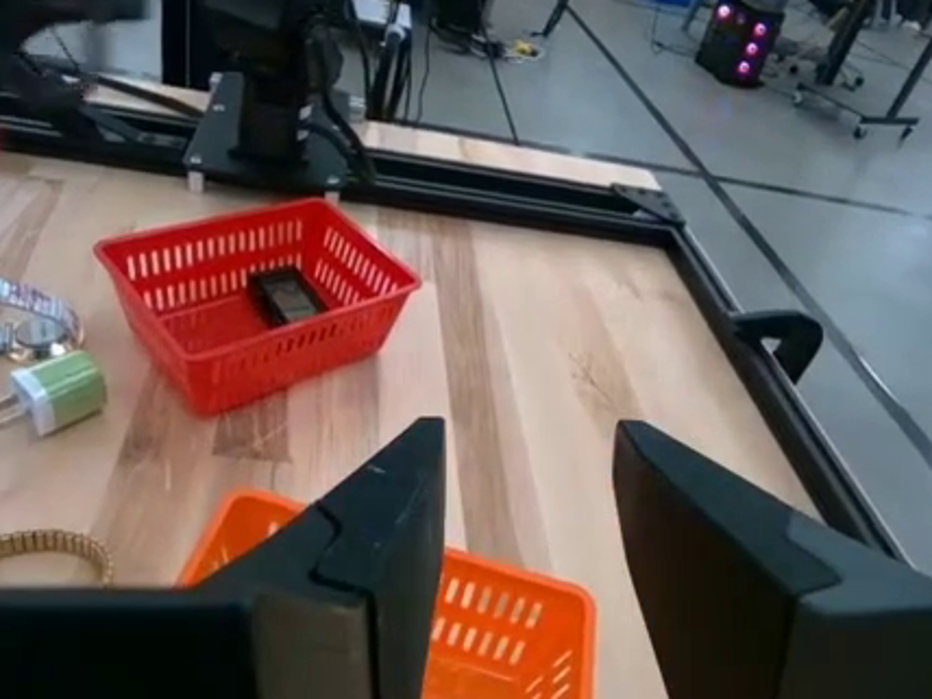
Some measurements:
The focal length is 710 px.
How far is the fingertip position from the red bin at (260, 292)? Reply in plain English.
Answer: The fingertips are 39 cm from the red bin at (260, 292).
Fingertips to the orange bin at (464, 619), what's the distance? Reply in plain English.
Answer: It measures 21 cm.
which way to nudge the arm for the green plug, left or right
Reply in plain English.
Answer: Confirmed: left.
What's the remaining forward stroke to the green plug? Reply in plain English.
Answer: Something like 21 cm.
